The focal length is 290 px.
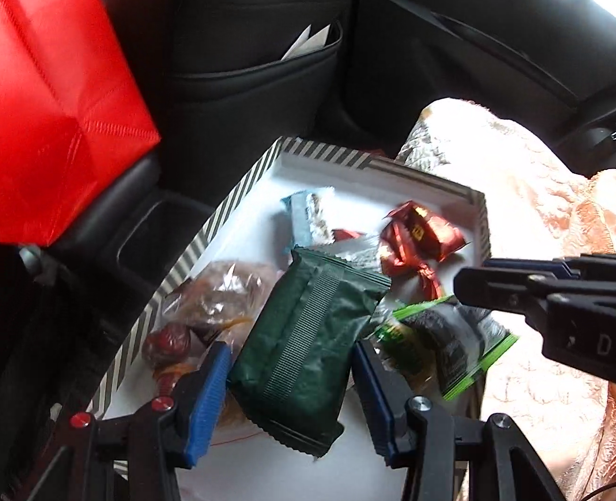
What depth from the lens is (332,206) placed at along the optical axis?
0.25 meters

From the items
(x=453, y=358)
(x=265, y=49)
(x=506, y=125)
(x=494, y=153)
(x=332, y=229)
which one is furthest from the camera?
(x=506, y=125)

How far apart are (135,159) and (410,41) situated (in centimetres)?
62.9

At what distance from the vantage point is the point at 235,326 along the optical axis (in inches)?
5.99

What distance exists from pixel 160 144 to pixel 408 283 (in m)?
0.25

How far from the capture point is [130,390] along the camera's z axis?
15.2 cm

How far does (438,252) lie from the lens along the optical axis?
21.7 cm

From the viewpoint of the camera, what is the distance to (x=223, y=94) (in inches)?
9.30

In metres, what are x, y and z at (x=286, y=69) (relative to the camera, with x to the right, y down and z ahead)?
(-0.021, -0.213, 0.292)

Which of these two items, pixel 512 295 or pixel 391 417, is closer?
pixel 391 417

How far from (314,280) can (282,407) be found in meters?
0.06

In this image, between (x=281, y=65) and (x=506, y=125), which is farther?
(x=506, y=125)

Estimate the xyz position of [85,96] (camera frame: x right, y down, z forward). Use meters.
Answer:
(-0.147, -0.109, 0.132)

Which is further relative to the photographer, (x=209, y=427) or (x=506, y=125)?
(x=506, y=125)

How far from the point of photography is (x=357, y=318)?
12.4cm

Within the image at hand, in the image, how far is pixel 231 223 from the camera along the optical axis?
247 mm

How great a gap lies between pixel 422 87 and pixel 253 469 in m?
0.76

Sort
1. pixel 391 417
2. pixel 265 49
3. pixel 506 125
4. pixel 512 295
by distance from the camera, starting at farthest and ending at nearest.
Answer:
pixel 506 125 > pixel 265 49 > pixel 512 295 > pixel 391 417

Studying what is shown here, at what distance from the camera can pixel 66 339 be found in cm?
34.8

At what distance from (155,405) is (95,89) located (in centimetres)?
20.3

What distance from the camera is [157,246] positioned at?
0.23 m

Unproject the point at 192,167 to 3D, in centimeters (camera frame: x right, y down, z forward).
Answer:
(-11.5, -8.5, 26.8)

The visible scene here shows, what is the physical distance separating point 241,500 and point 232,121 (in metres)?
0.32
